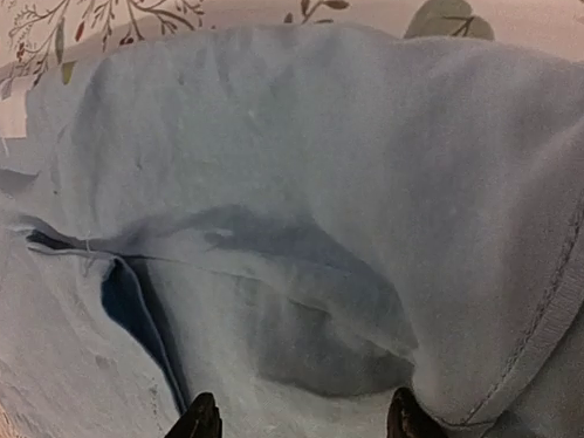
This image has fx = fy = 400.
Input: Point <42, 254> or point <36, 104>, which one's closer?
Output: Point <36, 104>.
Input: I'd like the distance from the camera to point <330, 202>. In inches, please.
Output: Roughly 3.5 inches.
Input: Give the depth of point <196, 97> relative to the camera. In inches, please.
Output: Roughly 4.0 inches.
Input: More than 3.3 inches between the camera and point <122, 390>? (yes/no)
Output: Yes.
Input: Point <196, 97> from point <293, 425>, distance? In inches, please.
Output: Roughly 3.9 inches.
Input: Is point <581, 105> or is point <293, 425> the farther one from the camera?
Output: Point <293, 425>.
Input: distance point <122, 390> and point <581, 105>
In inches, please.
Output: Roughly 8.1 inches.
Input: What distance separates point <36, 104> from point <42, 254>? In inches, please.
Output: Roughly 3.3 inches.
